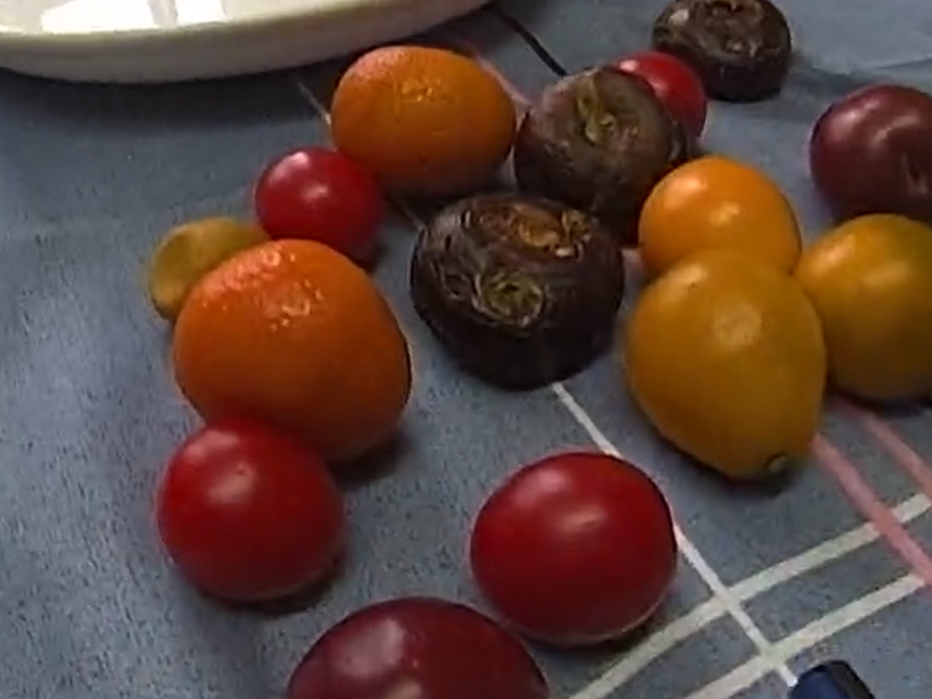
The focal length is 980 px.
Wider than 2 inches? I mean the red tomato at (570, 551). No.
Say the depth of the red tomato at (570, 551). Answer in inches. 5.6 inches.
